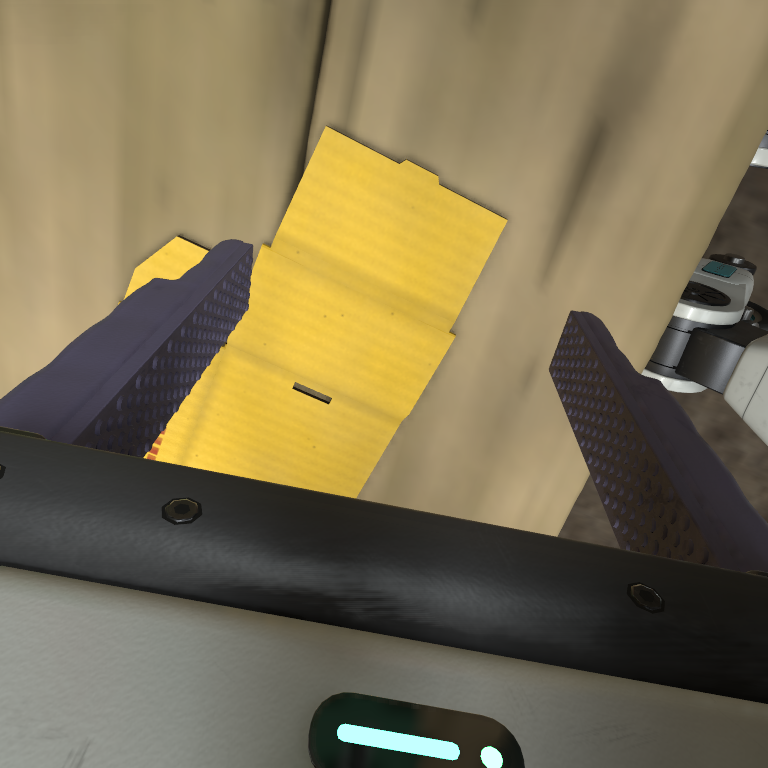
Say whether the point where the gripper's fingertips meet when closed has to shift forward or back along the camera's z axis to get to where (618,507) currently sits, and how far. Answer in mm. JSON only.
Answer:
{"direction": "back", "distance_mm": 67}

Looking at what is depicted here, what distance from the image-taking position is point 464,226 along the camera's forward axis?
27.6cm

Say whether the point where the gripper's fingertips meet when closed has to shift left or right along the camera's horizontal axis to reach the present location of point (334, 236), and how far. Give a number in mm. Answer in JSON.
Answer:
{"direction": "left", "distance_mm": 31}

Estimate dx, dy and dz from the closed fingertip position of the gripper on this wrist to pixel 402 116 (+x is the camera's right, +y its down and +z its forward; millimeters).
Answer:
(0, -90, 52)

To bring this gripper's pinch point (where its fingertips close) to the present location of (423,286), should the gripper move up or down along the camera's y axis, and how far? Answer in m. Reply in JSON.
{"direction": "up", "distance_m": 0.022}

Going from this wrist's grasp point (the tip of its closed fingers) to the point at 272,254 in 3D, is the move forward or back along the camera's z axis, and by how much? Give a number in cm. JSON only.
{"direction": "forward", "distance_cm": 8.1}

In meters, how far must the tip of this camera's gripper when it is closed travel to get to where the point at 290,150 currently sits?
0.11

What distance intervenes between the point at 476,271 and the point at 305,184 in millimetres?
90

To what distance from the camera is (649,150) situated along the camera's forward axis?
0.26 meters

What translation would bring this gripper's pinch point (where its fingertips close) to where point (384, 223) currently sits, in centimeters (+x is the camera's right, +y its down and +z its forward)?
(-0.8, -4.9, 7.1)

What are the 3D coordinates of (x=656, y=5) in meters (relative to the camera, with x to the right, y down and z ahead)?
(0.107, -0.149, 0.234)

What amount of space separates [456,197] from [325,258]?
68 millimetres

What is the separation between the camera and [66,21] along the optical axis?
0.812ft

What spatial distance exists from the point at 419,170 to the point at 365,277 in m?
0.06

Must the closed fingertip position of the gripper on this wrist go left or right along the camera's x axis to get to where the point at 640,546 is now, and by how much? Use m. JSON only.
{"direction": "right", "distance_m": 0.047}

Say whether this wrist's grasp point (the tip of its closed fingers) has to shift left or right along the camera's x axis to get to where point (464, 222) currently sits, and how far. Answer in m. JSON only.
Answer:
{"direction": "right", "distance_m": 0.029}

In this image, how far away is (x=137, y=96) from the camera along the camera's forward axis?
0.26m

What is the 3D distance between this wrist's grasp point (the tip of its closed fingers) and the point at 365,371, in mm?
112

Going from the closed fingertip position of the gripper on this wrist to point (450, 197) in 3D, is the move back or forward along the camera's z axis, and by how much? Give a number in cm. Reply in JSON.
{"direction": "forward", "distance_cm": 6.4}

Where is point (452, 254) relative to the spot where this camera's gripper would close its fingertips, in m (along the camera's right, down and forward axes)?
(0.025, -0.036, 0.076)
